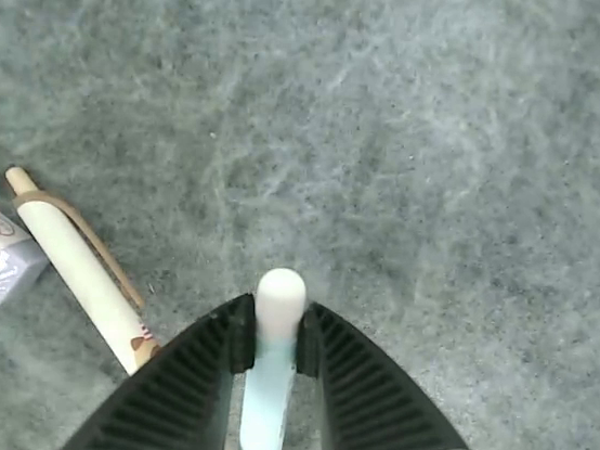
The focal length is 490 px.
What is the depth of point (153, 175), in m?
0.149
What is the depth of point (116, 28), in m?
0.142
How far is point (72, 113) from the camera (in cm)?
14.6
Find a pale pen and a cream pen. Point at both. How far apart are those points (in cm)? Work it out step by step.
Pale pen: at (279, 288), depth ≈ 12.6 cm
Cream pen: at (78, 260), depth ≈ 14.0 cm
Gap in the image plane ≈ 5.9 cm
Depth gap = 14.0 - 12.6 = 1.4 cm
Total distance = sqrt(gap in the image plane^2 + depth gap^2) = sqrt(5.9^2 + 1.4^2) = 6.1 cm
